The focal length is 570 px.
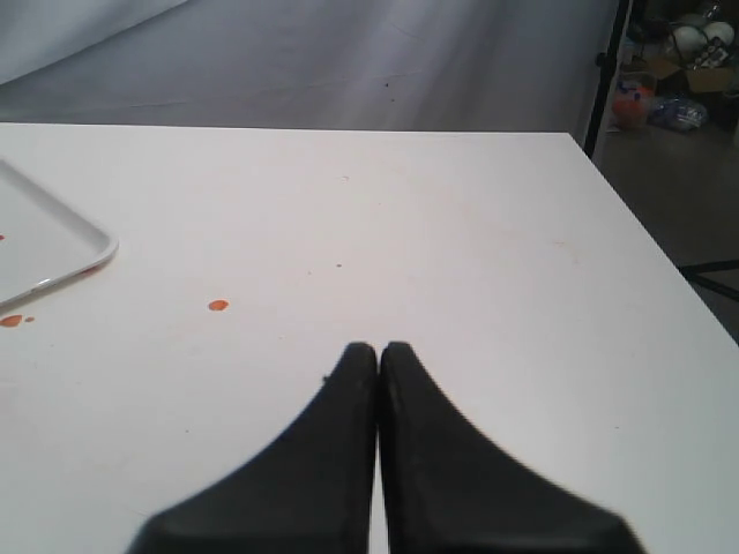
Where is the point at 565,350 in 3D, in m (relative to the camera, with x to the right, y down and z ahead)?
(0.136, 0.067, 0.397)

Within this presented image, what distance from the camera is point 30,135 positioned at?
656 millimetres

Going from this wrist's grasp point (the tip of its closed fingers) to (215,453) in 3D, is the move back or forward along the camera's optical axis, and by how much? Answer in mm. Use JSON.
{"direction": "forward", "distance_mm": 195}

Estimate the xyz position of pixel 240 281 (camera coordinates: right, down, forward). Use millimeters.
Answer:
(-100, 21, 445)

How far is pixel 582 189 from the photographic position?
1.987 feet

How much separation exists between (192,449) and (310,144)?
0.429 m

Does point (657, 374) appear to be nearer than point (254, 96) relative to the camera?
Yes

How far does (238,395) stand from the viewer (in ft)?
1.148

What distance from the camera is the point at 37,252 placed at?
461 millimetres

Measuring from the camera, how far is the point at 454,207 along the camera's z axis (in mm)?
561

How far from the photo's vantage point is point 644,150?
2460mm

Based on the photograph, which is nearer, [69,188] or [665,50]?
[69,188]

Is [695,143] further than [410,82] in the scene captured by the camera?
Yes

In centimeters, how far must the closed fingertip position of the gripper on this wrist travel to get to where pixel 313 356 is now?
26.5

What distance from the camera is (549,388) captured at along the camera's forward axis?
0.367 meters

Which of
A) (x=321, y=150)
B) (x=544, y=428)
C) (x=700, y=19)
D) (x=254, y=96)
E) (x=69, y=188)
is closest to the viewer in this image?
(x=544, y=428)

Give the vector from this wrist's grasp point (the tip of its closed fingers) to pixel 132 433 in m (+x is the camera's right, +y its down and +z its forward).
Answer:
(-0.135, 0.067, 0.203)

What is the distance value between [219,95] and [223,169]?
0.638 meters

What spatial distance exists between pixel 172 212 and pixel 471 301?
283 mm

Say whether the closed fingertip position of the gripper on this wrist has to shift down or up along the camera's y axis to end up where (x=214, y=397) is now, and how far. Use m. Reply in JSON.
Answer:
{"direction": "down", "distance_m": 0.054}

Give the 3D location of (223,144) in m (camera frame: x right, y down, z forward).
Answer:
(-0.168, -0.126, 0.659)

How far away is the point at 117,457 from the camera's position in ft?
1.016

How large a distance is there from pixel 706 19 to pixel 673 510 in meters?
3.507

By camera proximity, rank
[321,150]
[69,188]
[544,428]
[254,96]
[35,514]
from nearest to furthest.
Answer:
[35,514]
[544,428]
[69,188]
[321,150]
[254,96]

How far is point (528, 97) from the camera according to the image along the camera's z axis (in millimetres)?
1253

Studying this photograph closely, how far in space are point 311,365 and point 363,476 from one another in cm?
31.1

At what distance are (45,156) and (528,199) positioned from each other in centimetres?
50.9
